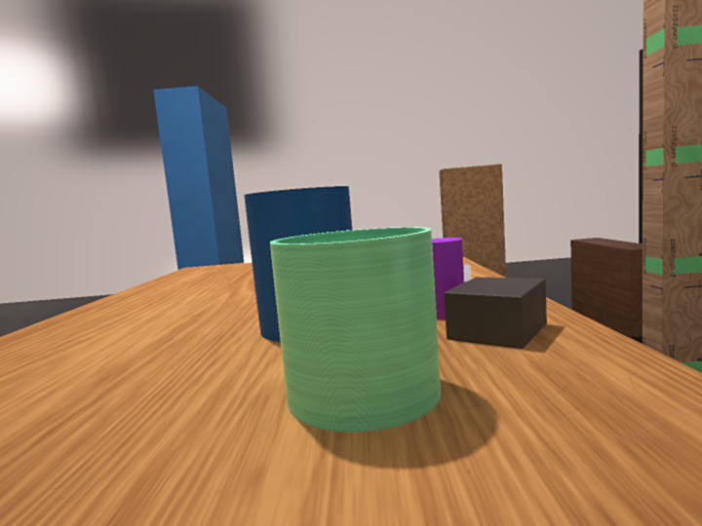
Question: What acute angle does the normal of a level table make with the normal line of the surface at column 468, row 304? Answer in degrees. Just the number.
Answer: 90

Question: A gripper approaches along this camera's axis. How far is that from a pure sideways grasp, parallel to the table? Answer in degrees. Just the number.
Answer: 7

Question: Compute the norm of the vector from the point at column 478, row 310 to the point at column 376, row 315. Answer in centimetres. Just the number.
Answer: 14

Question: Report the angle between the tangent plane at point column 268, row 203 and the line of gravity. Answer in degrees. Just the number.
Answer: 0

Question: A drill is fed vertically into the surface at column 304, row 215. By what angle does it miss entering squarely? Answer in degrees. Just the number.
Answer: 90

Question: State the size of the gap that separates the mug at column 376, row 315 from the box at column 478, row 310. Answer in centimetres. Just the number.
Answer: 3

